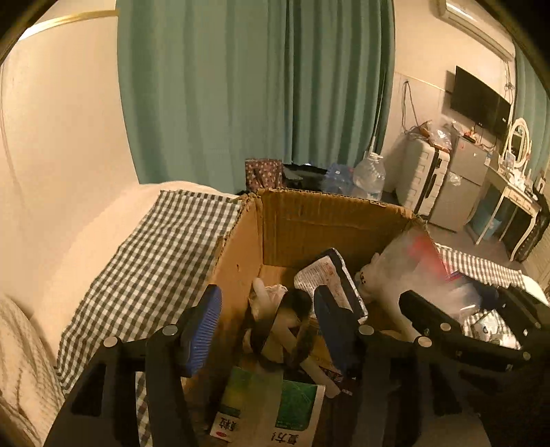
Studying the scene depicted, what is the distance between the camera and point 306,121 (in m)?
1.69

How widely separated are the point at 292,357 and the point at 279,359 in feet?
0.05

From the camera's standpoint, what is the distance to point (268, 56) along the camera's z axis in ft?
3.65

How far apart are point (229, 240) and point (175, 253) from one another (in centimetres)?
21.4

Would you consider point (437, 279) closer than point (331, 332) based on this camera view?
No

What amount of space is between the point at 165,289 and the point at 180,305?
42 millimetres

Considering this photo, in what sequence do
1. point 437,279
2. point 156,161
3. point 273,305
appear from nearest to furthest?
1. point 437,279
2. point 273,305
3. point 156,161

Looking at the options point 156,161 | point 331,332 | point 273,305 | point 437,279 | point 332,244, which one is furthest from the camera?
point 156,161

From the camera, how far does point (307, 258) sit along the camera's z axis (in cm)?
30.4

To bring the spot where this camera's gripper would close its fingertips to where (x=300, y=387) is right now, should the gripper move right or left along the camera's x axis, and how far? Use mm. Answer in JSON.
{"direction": "right", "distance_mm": 30}

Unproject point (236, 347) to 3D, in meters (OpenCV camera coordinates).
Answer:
(-0.034, 0.128, 0.217)

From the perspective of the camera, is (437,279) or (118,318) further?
(118,318)

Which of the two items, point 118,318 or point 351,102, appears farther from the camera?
point 351,102

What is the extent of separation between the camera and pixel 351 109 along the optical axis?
1473 mm

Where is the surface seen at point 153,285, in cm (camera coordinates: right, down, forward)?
(-18.5, 8.1, 30.5)

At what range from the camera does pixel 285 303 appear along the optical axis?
0.802ft

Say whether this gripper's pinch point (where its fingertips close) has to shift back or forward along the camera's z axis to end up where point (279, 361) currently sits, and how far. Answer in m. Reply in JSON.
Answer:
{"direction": "forward", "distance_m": 0.068}

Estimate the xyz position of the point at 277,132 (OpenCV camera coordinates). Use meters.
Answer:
(0.096, -0.905, 1.707)

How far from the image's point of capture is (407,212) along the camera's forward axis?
0.713ft

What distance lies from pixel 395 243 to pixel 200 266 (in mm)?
296

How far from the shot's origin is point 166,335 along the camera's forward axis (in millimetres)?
71

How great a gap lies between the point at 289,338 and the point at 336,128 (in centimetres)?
187.8

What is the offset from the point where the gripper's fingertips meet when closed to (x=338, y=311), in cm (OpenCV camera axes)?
(3.3, 0.0, -4.2)

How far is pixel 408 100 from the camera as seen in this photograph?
1.18m

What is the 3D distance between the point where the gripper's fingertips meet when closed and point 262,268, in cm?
20.2

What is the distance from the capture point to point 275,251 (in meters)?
0.31

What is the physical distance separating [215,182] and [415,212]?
149.0cm
